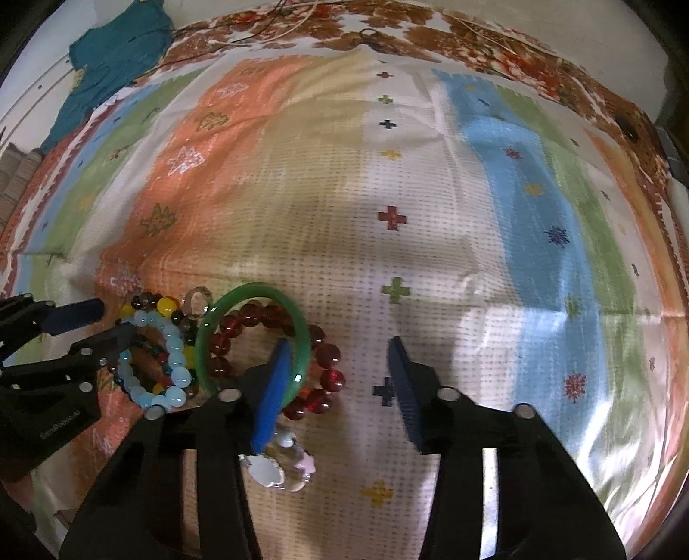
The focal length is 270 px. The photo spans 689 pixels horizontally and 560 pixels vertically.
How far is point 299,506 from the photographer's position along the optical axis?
0.340 ft

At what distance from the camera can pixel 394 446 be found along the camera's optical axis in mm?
116

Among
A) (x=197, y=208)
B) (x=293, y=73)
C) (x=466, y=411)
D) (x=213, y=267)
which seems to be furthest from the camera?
(x=293, y=73)

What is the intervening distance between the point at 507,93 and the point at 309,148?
1.214 ft

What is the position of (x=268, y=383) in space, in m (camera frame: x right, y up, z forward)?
(-0.026, -0.035, 0.085)

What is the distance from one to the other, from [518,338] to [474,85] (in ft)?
1.244

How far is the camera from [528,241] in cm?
16.5

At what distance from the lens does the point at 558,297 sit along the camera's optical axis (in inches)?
5.68

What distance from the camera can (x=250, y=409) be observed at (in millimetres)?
74

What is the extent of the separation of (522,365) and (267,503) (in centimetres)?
17.1

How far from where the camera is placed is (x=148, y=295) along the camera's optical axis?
0.146 m

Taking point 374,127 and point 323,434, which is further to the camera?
point 374,127

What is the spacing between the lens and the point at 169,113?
239 millimetres

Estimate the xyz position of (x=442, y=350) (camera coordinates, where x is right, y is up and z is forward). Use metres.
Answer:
(0.053, -0.037, 0.133)

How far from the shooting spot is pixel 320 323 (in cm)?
14.3

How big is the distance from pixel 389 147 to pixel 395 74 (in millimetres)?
171

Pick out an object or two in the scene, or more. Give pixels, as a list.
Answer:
- red bead bracelet (329,378)
- light blue bead bracelet (176,374)
- green bangle (254,290)
- teal garment (116,55)
- white flower-charm bracelet (268,471)

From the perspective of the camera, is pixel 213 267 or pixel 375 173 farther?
pixel 375 173
